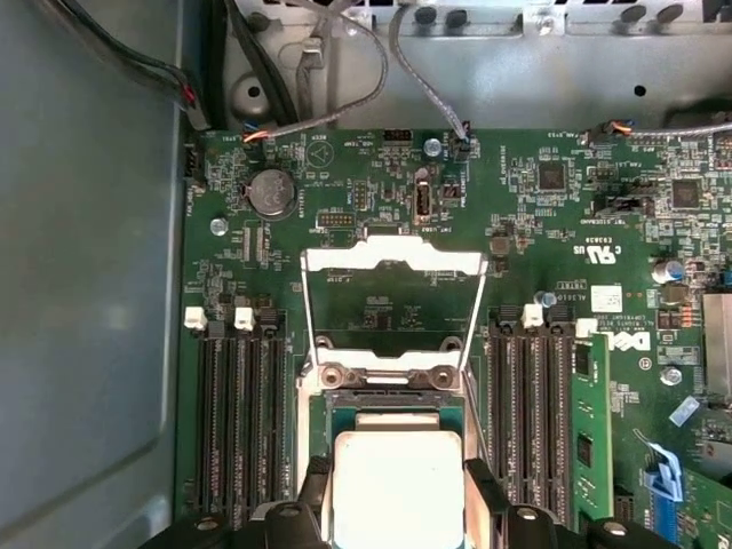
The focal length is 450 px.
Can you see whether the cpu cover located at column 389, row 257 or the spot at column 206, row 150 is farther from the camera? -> The spot at column 206, row 150.
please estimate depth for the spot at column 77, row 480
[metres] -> Approx. 0.135 metres.
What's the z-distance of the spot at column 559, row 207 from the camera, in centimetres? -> Approx. 19.7 centimetres.
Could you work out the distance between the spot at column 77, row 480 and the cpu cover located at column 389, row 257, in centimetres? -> Approx. 11.7 centimetres.
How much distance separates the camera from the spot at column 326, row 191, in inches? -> Approx. 7.9 inches.
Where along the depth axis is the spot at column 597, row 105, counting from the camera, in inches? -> Approx. 8.4 inches.
